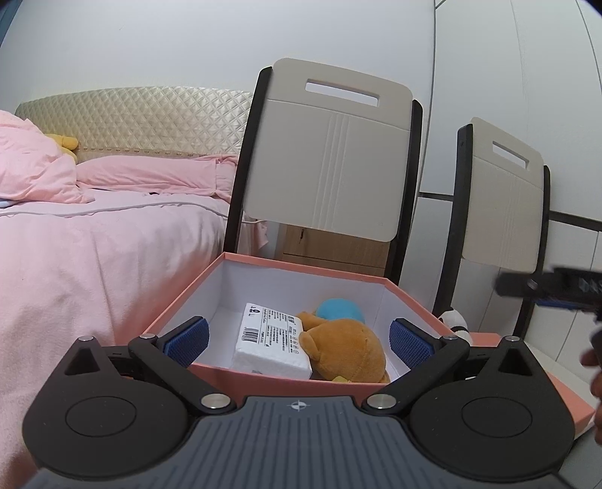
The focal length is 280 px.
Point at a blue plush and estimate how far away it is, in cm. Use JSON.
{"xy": [341, 310], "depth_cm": 43.7}
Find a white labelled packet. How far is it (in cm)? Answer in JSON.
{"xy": [271, 340], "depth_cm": 31.3}
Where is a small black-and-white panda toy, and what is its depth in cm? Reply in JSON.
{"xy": [453, 320], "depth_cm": 39.1}
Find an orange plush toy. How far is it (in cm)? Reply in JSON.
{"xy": [346, 352], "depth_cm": 31.3}
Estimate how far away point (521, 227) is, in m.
0.539
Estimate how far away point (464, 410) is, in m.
0.050
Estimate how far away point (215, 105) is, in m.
1.135
